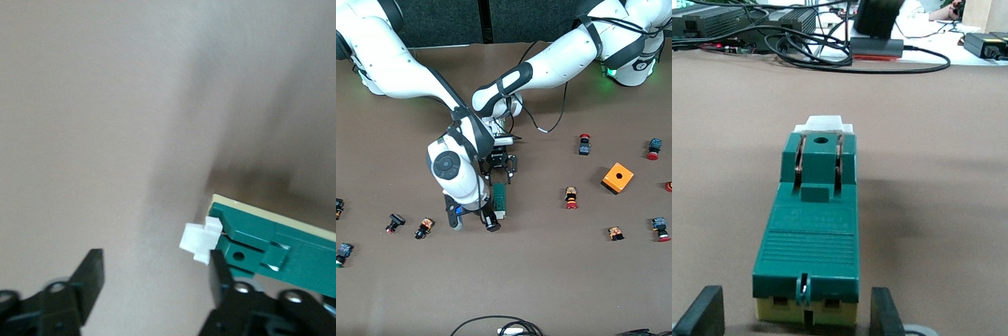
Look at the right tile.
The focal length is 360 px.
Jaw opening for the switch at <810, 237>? Around 1.7 in.
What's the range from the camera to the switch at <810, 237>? Around 6.4 in.
